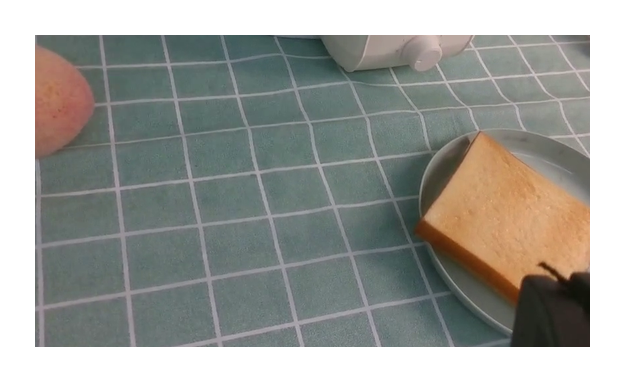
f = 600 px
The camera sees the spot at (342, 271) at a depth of 40 cm.
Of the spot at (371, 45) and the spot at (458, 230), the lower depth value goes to the spot at (458, 230).
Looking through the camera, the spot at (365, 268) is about 41 cm away.
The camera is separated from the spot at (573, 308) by 10 cm.
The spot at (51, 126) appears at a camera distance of 37 cm.
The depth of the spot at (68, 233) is 37 cm.
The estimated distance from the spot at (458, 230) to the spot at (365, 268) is 7 cm.
